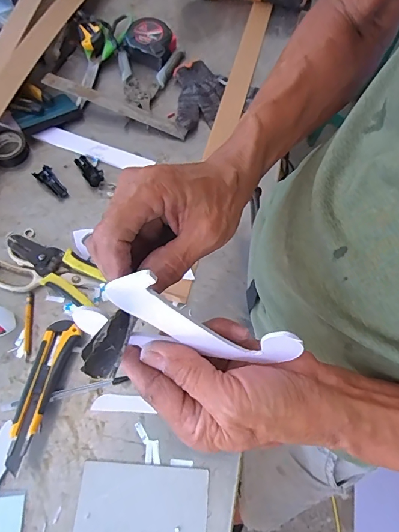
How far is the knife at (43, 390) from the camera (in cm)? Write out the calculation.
Edges: (73, 322), (0, 480)
True size across the line of sight ≈ 20.3 cm
Size in the image = sqrt((73 - 0)^2 + (480 - 322)^2) = 174 px
Focal length ≈ 380 px
Depth = focal length * true size / size in the image = 380 * 20.3 / 174 = 44.3 cm
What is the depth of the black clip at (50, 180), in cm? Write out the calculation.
Edges: (40, 170), (67, 197)
True size across the line of sight ≈ 5.8 cm
Size in the image = sqrt((67 - 40)^2 + (197 - 170)^2) = 38 px
Depth = focal length * true size / size in the image = 380 * 5.8 / 38 = 58.0 cm
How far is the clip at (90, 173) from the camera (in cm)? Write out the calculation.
Edges: (76, 158), (98, 187)
True size across the line of sight ≈ 5.7 cm
Size in the image = sqrt((98 - 76)^2 + (187 - 158)^2) = 36 px
Depth = focal length * true size / size in the image = 380 * 5.7 / 36 = 60.2 cm
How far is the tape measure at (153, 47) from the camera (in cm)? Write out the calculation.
Edges: (127, 29), (173, 52)
True size across the line of sight ≈ 9.1 cm
Size in the image = sqrt((173 - 127)^2 + (52 - 29)^2) = 51 px
Depth = focal length * true size / size in the image = 380 * 9.1 / 51 = 67.8 cm
